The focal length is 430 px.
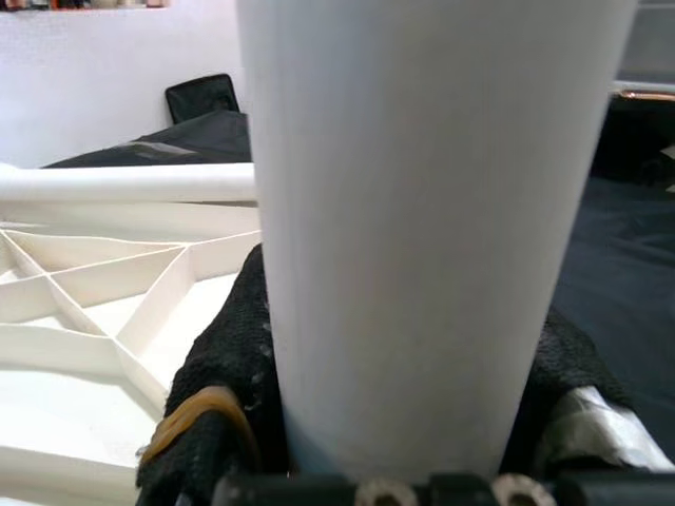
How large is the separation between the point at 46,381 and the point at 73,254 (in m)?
0.124

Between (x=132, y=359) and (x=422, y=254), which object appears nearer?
(x=422, y=254)

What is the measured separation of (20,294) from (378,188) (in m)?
0.292

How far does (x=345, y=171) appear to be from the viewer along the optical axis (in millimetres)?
49

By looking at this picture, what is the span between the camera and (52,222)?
36.8cm

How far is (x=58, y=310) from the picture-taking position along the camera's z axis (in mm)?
272

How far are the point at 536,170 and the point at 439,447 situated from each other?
37 mm

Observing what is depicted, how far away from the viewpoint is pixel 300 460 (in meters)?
0.061

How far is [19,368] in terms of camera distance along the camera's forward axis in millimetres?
227

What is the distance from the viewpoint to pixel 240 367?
0.057m

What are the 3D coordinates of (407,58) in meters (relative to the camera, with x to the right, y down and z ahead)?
(0.007, -0.019, 0.042)

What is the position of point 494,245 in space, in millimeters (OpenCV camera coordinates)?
(19, -1, 52)

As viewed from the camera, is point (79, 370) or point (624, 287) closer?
point (79, 370)

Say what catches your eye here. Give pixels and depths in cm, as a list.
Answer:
- leg (432, 210): 4.9 cm

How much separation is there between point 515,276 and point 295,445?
38 millimetres

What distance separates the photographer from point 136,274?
28.9 centimetres

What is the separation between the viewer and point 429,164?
4.7 cm

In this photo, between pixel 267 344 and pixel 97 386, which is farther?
pixel 97 386
